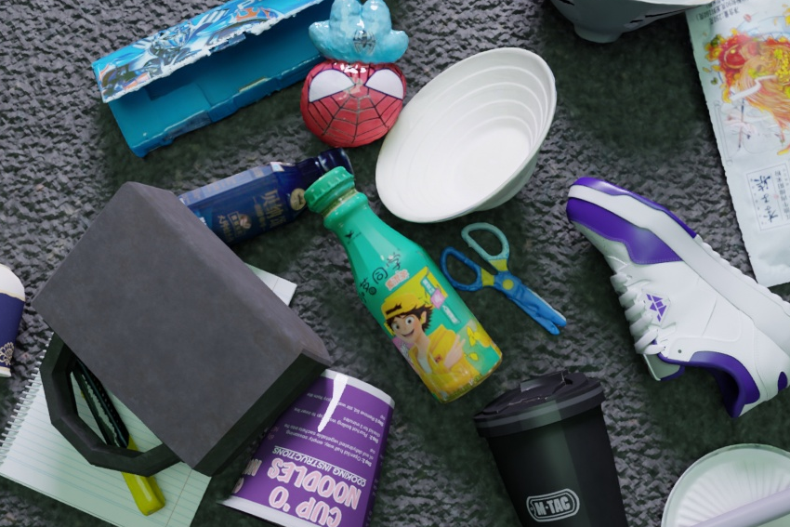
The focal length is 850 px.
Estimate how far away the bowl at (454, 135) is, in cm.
72.6
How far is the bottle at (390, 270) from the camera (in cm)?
70.7
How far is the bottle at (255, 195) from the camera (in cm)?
73.9
